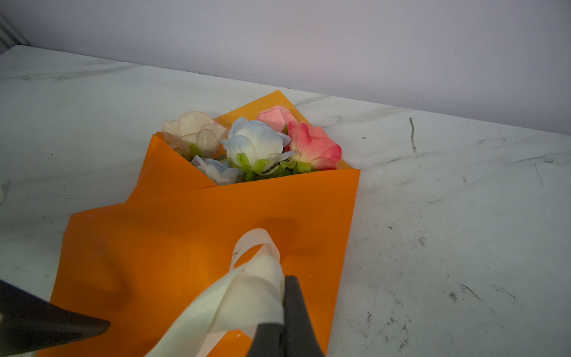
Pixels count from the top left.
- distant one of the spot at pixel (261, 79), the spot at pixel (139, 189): The spot at pixel (261, 79).
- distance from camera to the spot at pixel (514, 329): 7.8 in.
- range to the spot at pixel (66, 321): 5.2 in.
